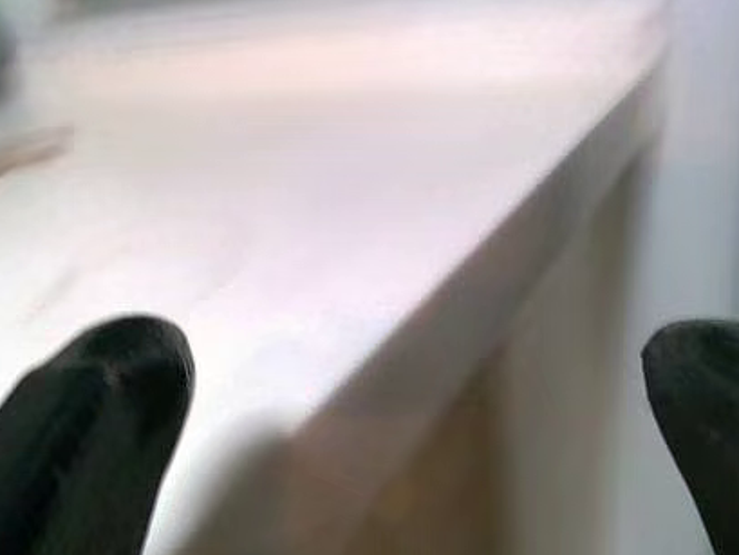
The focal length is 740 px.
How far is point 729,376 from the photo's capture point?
0.267ft

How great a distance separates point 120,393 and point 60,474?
0.011 meters

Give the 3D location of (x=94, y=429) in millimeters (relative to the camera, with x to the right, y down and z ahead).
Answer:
(-27, 15, 72)

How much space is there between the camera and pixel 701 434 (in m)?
0.088

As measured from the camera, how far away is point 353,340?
0.586 feet

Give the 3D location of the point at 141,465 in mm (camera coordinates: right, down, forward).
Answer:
(-26, 22, 85)

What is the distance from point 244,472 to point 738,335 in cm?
8.7

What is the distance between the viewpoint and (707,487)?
0.284 ft

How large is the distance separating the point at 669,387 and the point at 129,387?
0.215 ft

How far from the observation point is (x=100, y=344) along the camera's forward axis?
0.272 ft

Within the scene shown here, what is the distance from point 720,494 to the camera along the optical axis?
0.084 meters

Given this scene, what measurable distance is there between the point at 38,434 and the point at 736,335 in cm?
7.4

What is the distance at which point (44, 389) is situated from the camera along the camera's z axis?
75mm

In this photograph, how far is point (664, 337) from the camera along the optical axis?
93 millimetres

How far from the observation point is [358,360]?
17.0 cm

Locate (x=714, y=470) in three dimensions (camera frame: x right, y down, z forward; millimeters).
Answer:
(40, 22, 86)
